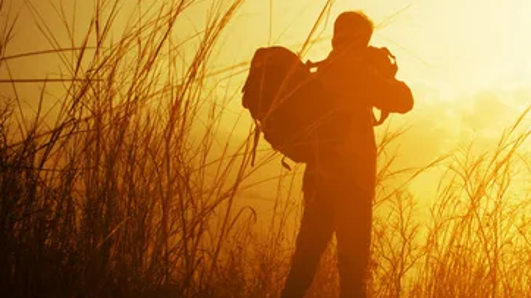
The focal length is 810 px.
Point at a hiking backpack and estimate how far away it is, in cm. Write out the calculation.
Location: (286, 102)
Edges: (267, 47), (307, 160)
Size in the image = √((307 - 267)² + (160 - 47)²) = 120 px
True size ≈ 56.0 cm
Distance = focal length × true size / size in the image = 810 × 56.0 / 120 = 378.0 cm
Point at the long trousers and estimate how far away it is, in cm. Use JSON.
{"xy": [311, 244], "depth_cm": 407.9}
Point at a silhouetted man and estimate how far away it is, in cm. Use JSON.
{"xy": [342, 179], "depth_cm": 413.1}
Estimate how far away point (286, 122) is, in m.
3.884
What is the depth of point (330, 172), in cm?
407.7
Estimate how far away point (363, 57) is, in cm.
410.7
